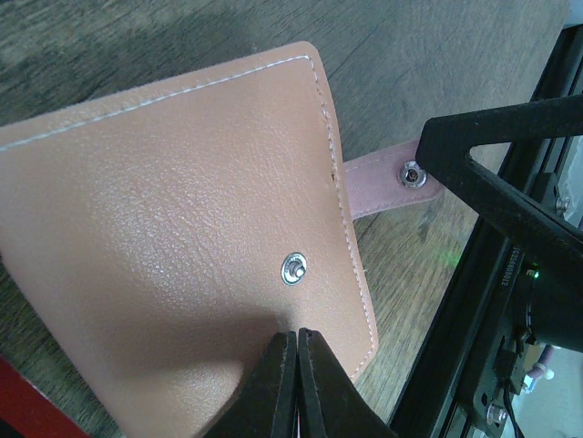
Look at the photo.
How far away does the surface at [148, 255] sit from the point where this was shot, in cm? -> Maybe 7.1 cm.
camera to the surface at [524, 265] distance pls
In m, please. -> I'd say 0.244 m.
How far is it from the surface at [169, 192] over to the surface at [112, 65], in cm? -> Close to 3.6 cm.
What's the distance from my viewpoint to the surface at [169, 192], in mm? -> I'd estimate 71 mm.
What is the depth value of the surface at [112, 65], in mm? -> Roughly 81 mm from the viewpoint.
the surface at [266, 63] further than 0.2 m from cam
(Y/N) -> N
